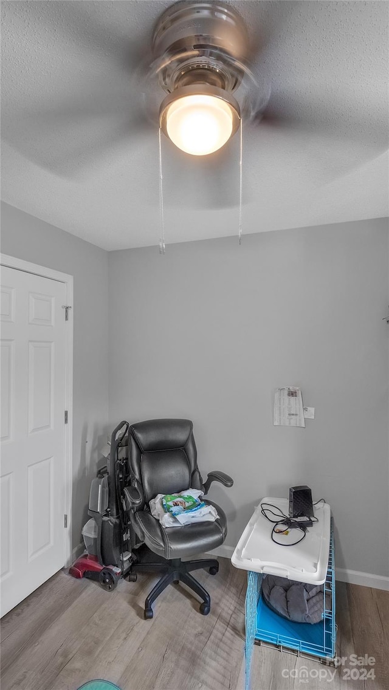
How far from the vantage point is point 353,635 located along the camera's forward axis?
2.13 metres

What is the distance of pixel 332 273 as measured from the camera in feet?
8.84

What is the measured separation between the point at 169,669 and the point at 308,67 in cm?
268

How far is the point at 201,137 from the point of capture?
1.16 meters

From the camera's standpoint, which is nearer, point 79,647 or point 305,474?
point 79,647

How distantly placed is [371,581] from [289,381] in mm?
1454

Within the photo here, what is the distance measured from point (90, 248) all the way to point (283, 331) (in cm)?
172

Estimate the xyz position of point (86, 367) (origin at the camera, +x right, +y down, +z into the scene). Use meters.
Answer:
(-0.88, 0.18, 3.05)

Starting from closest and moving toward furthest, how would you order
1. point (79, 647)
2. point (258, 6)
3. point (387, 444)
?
point (258, 6) → point (79, 647) → point (387, 444)

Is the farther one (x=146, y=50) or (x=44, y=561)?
(x=44, y=561)

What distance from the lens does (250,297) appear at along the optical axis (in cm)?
292

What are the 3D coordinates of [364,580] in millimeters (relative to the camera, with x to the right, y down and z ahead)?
(1168, 1623, 2570)

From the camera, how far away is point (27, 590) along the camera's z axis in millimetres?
2420

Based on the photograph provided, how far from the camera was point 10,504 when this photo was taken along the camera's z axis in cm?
231

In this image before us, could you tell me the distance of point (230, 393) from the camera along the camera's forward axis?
2959 mm

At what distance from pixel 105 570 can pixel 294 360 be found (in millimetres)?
1973

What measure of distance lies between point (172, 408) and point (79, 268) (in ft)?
4.47

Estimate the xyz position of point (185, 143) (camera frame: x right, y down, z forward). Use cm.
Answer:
(-3, -64, 119)

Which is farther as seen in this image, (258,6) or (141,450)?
(141,450)

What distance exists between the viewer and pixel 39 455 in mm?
2549

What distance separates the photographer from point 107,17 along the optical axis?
1024 mm

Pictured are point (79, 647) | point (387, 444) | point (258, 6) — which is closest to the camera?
point (258, 6)

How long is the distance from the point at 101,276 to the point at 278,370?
5.64 ft
